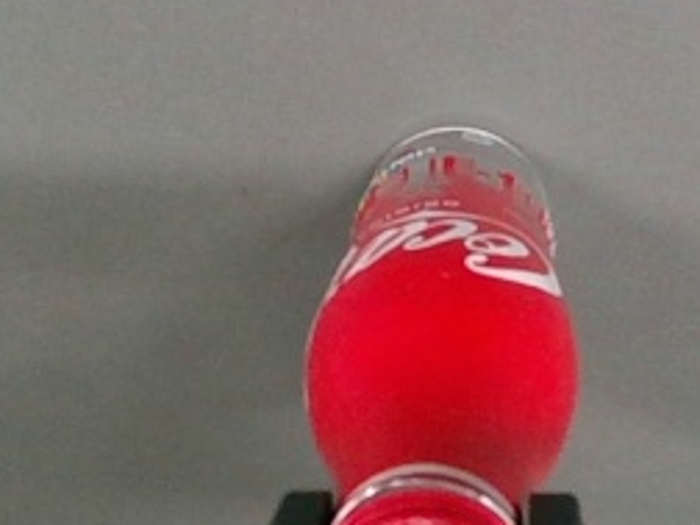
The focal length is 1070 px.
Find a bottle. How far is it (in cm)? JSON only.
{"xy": [443, 340], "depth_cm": 16.4}
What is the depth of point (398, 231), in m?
0.190
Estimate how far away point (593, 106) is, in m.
0.295
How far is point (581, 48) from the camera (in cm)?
29.1
